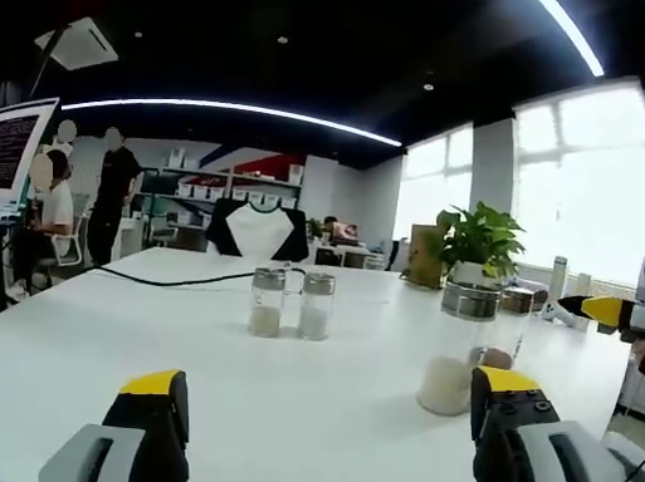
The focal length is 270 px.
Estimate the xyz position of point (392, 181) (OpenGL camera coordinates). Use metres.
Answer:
(1.248, 1.077, -4.553)

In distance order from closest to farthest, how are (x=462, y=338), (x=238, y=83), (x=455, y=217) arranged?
(x=462, y=338)
(x=455, y=217)
(x=238, y=83)

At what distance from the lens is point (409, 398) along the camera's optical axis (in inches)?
8.60

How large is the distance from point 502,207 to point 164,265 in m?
2.863

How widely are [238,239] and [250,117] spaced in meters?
3.857

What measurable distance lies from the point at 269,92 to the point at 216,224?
2.920 m

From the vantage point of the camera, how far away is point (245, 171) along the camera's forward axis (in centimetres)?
490.4

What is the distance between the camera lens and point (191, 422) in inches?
5.63

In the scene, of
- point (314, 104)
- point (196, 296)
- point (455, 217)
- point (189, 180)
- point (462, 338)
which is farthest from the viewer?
point (189, 180)

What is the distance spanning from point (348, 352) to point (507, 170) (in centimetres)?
285.4

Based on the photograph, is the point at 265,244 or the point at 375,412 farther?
the point at 265,244

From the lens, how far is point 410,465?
0.412 feet

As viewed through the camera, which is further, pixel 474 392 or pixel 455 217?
pixel 455 217

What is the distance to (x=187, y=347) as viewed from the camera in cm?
26.0

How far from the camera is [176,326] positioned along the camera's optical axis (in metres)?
0.306

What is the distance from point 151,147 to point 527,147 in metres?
5.980

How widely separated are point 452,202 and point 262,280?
3.373m

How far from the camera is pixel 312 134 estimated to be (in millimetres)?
4851

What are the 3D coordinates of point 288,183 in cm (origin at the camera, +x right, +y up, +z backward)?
(-65.7, 110.8, -503.4)

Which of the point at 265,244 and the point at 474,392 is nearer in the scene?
the point at 474,392

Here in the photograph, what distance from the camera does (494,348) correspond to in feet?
0.707

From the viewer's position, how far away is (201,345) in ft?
0.889

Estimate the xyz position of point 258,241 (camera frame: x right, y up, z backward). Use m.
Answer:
(-0.294, -0.001, -1.194)
